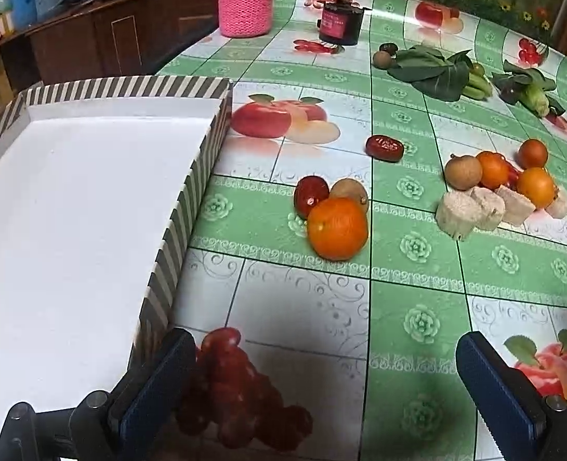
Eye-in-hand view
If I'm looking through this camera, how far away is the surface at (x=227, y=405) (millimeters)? 124mm
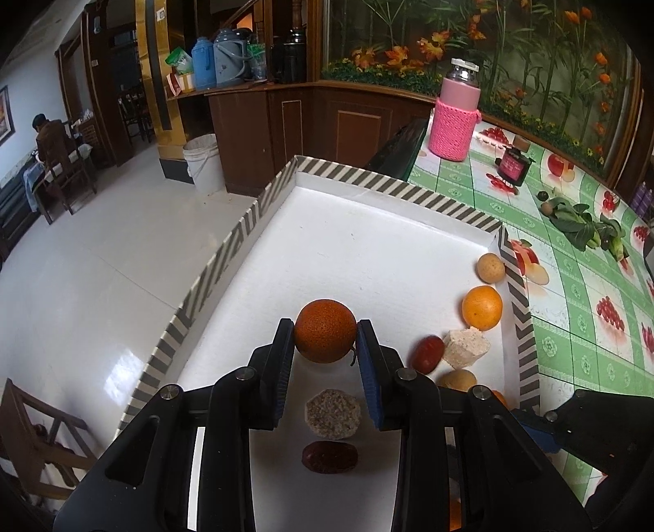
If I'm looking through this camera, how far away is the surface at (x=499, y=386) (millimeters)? 138mm
